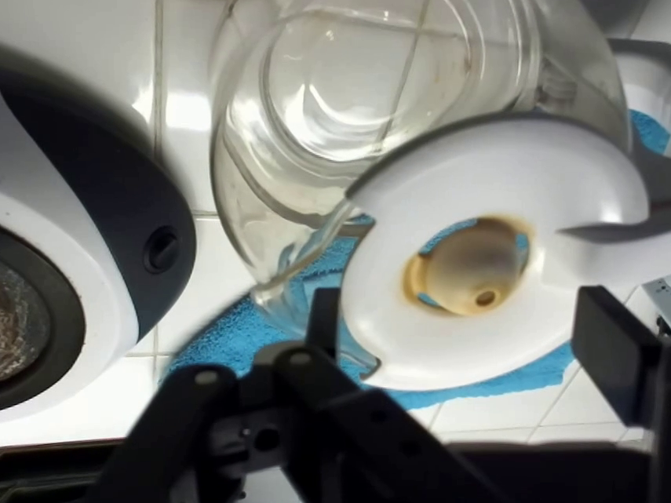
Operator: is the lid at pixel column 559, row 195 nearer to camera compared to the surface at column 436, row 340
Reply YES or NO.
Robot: YES
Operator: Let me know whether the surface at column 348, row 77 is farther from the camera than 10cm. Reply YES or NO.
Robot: YES
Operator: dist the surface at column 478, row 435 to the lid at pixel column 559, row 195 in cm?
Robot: 40.4
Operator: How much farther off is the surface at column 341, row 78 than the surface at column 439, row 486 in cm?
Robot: 18.9
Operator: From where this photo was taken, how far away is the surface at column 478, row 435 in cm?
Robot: 51.2
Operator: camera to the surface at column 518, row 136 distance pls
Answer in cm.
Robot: 14.3
